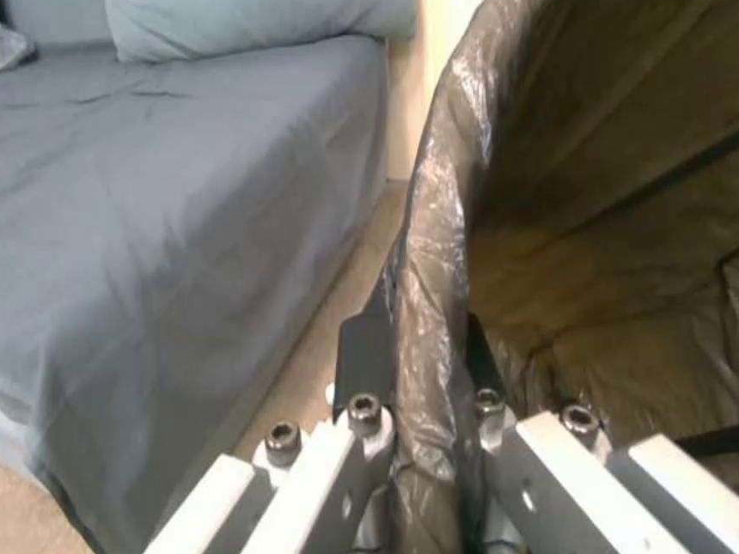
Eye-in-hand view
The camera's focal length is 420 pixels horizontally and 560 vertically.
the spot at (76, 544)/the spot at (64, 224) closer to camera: The spot at (64, 224)
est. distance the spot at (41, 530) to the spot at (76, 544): 6.2 centimetres
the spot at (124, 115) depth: 66.9 centimetres
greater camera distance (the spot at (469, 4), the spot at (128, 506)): The spot at (469, 4)
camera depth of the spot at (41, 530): 55.5 centimetres
